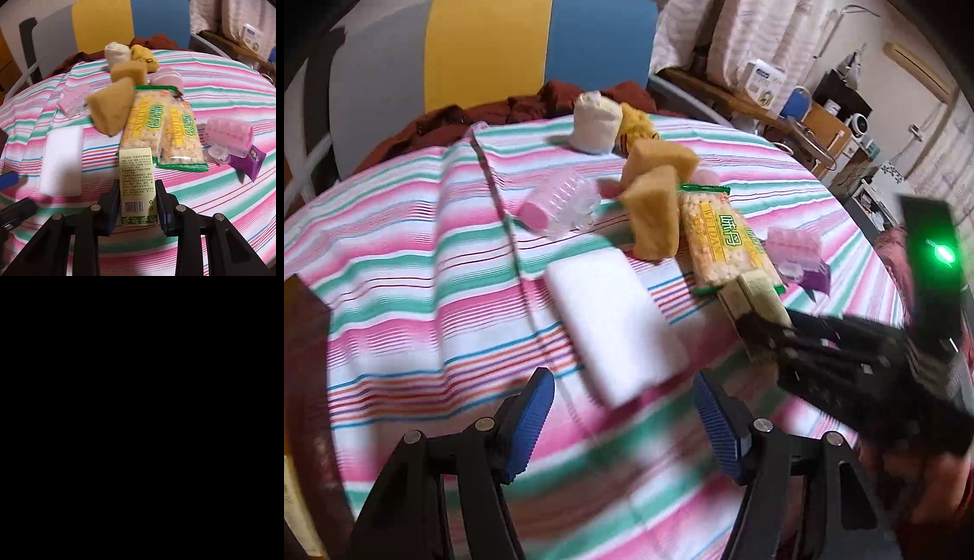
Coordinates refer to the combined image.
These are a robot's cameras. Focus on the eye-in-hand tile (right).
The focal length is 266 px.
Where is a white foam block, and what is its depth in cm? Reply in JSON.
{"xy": [616, 318], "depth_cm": 15.3}
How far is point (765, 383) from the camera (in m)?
0.176
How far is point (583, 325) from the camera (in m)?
0.147
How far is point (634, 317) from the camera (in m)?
0.157
